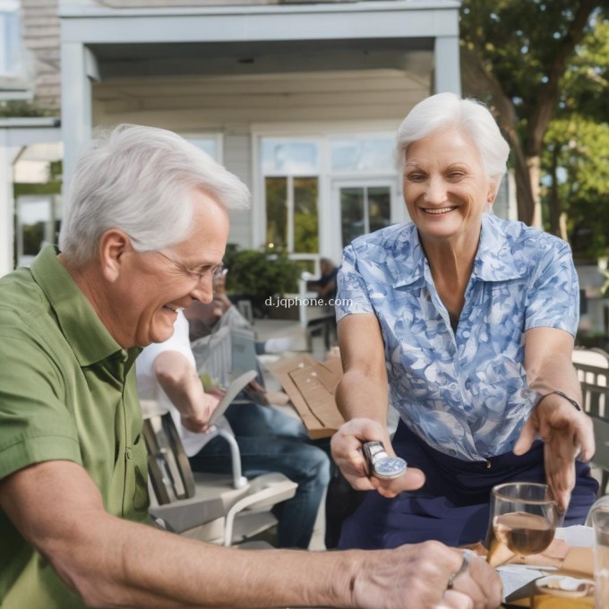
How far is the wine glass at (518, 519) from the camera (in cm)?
146.8
